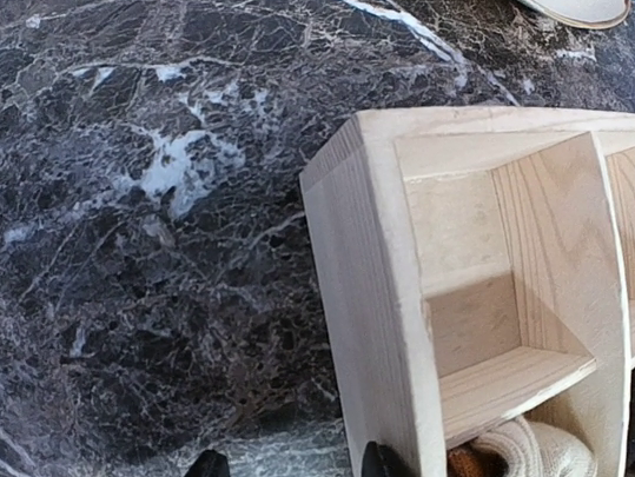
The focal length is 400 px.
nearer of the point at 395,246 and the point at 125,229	point at 395,246
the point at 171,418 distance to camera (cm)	11.1
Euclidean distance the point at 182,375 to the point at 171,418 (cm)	1.5
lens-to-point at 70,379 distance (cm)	10.3
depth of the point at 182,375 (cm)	11.3
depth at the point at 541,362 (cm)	11.9
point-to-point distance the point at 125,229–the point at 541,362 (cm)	14.2
